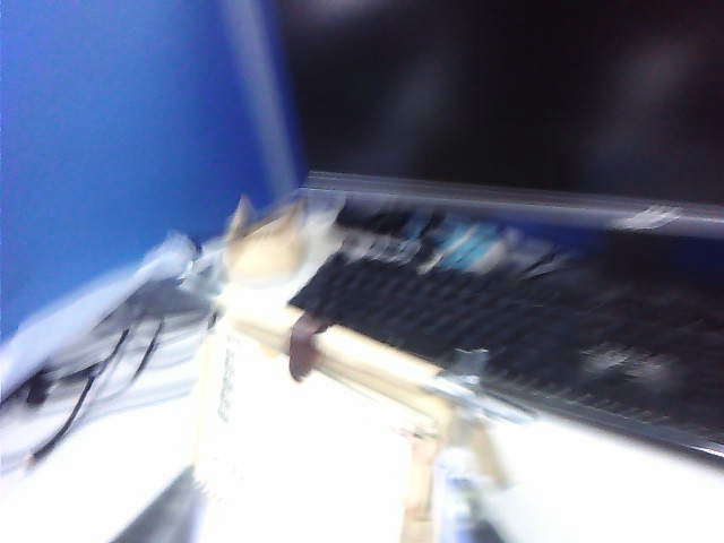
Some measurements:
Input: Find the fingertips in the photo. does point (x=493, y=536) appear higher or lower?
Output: Lower
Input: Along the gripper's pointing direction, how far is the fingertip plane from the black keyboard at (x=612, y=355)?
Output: 245 mm
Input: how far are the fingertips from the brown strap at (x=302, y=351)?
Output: 200 mm
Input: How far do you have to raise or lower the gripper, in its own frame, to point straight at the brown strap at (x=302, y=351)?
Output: Down: 111 mm
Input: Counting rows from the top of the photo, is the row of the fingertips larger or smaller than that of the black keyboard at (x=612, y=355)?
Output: Larger
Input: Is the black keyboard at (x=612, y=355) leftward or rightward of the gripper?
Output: Right
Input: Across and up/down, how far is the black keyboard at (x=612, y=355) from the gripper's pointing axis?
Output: Right: 191 mm / down: 182 mm
